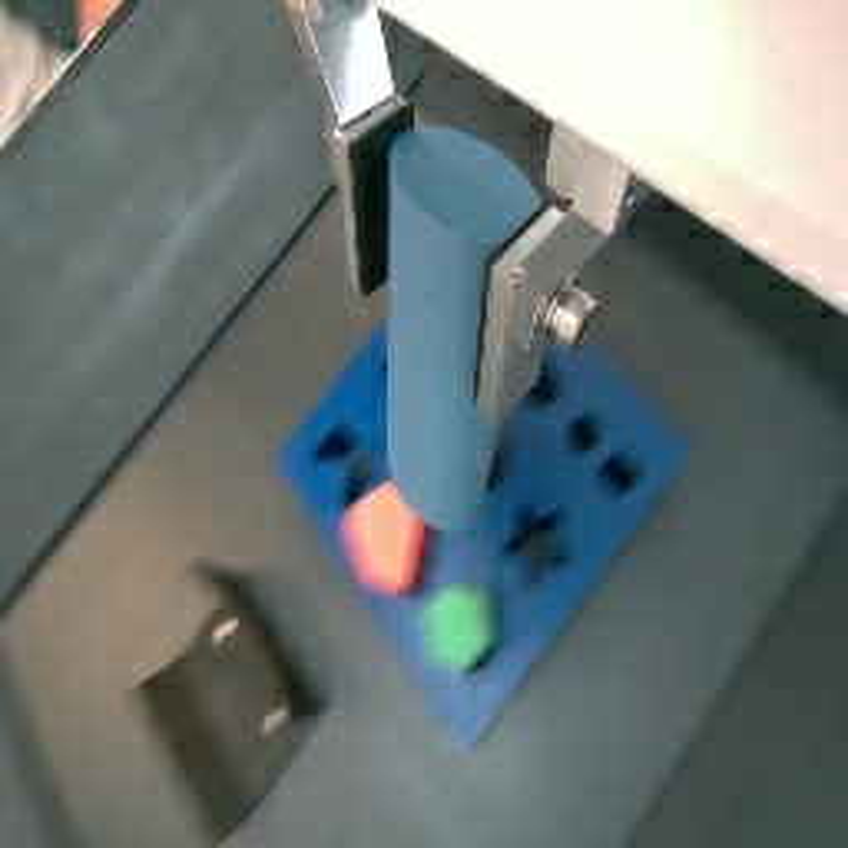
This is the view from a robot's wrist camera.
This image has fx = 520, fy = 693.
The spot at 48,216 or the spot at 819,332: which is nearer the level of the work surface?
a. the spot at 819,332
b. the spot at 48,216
a.
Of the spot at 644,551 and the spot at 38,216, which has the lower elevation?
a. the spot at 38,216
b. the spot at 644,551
b.
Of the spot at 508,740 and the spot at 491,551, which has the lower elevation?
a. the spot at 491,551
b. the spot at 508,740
b.
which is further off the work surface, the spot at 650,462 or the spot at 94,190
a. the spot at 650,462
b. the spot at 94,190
b.
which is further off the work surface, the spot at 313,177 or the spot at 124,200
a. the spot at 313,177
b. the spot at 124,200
b.
